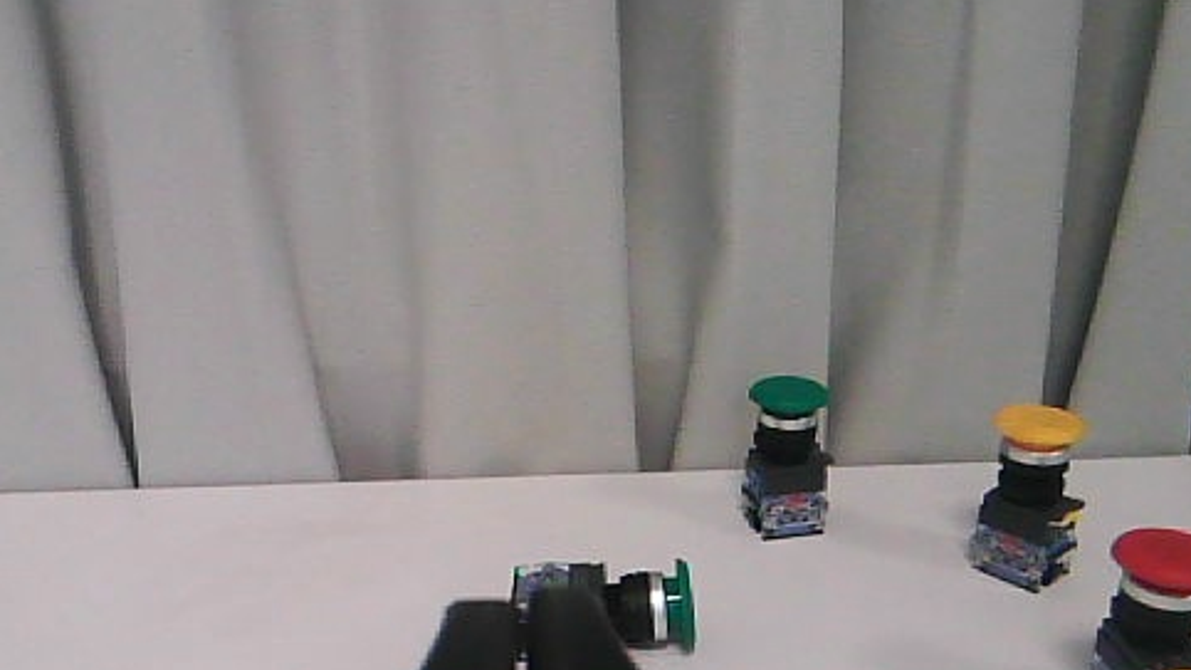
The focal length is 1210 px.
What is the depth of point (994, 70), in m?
0.594
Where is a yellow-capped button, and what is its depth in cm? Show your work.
Location: (1034, 426)
Edge pixels: (997, 426), (1085, 426)
Size in pixels = 1085 − 997 = 88 px
Real size ≈ 3.7 cm
Depth = focal length × real size / size in pixels = 1210 × 3.7 / 88 = 50.9 cm
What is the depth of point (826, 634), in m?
0.533
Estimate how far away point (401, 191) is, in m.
0.629
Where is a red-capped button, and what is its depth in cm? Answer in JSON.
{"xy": [1167, 559], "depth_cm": 43.4}
